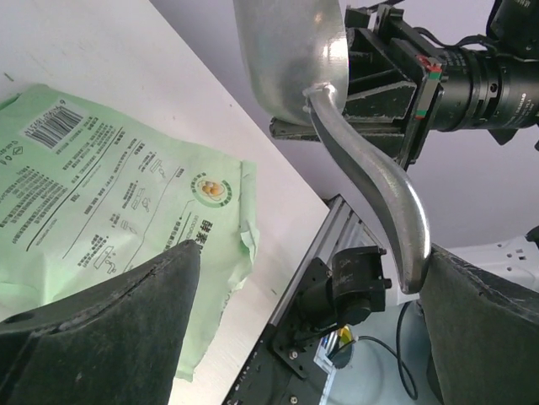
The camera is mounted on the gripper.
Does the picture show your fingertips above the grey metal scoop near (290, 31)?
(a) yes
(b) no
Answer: (b) no
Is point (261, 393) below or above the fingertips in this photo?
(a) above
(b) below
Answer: (b) below
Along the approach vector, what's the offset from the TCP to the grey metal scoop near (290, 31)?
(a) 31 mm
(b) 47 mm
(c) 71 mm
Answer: (c) 71 mm
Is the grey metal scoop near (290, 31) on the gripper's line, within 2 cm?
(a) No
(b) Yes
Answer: (a) No
